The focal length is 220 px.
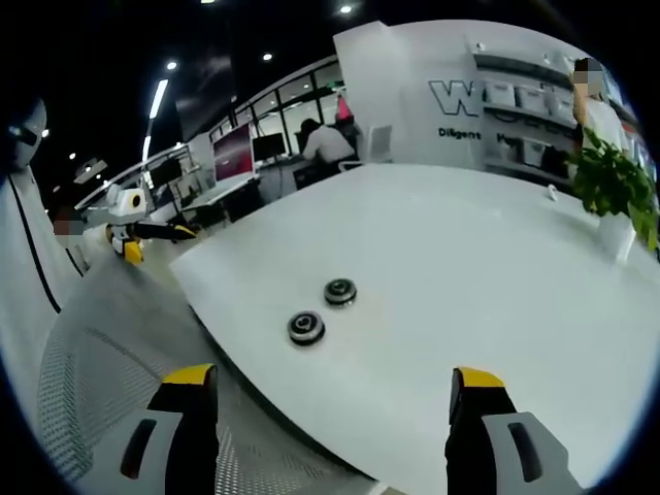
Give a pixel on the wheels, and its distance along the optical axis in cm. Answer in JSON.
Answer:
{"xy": [306, 328], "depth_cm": 23.3}

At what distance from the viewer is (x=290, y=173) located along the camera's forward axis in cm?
217.9

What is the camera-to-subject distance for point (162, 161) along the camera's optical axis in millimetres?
3704

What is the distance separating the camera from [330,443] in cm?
13.9

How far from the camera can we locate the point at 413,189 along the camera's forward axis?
656 millimetres

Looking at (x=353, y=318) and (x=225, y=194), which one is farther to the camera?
(x=225, y=194)

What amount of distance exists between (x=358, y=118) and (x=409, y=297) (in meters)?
2.641

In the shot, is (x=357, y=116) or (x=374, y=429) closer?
(x=374, y=429)

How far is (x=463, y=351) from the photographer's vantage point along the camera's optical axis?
187 millimetres

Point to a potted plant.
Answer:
(608, 175)

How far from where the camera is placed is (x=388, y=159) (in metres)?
1.990

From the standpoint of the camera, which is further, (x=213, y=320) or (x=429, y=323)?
(x=213, y=320)

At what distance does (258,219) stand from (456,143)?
4.223 feet

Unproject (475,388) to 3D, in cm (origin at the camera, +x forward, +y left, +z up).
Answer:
(6.8, -6.3, -5.5)

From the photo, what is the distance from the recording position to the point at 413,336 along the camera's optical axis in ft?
0.722

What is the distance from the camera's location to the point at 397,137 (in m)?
2.137

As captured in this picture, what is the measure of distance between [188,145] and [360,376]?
19.514 ft

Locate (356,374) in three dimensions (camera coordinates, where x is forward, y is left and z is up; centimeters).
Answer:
(19.6, -2.4, -11.1)

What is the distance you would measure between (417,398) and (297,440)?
0.388ft
